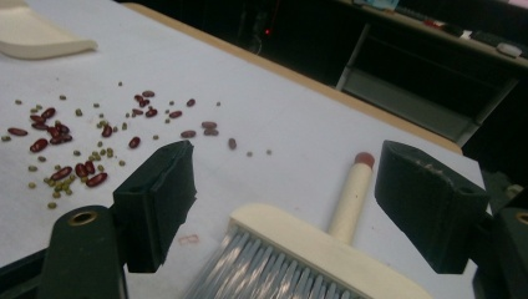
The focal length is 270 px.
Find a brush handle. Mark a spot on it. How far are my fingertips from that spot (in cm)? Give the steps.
Where the fingertips would meet: at (285, 165), depth: about 11.2 cm
Brush handle: at (341, 229), depth: about 22.5 cm
Ahead = object depth - fingertip depth = 22.5 - 11.2 = 11.3 cm
Right of the fingertips: about 5.6 cm
Down from the fingertips: about 6.1 cm
Distance = sqrt(ahead^2 + right^2 + down^2) = sqrt(11.3^2 + 5.6^2 + 6.1^2) = 14.0 cm
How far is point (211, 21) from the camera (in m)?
1.538
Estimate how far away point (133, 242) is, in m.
0.067
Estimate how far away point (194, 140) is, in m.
0.288
